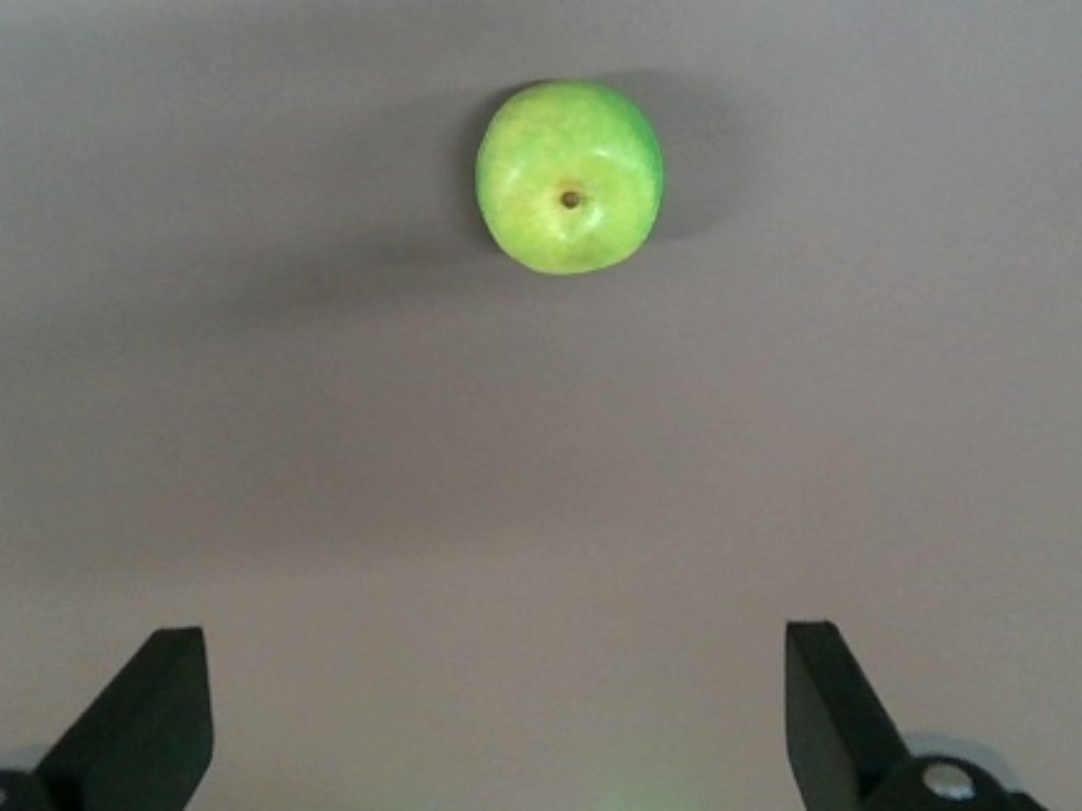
the apple at column 570, row 157, width
Answer: 77 mm
From this vantage point, how far off is the apple at column 570, row 157?
Answer: 386 mm
